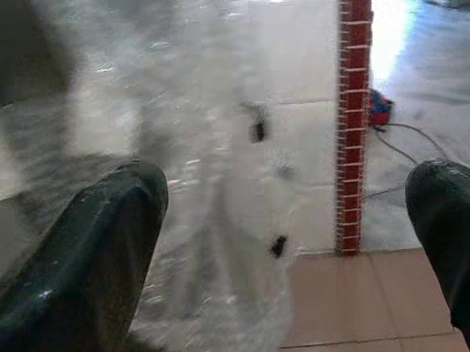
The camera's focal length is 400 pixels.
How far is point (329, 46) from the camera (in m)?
0.790
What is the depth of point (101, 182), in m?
0.083
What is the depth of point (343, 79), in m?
0.832
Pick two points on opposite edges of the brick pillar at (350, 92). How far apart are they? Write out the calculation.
Actual size ≈ 6.2 cm
Edges: (339, 92), (367, 92)
Size in pixels = 367 - 339 = 28 px
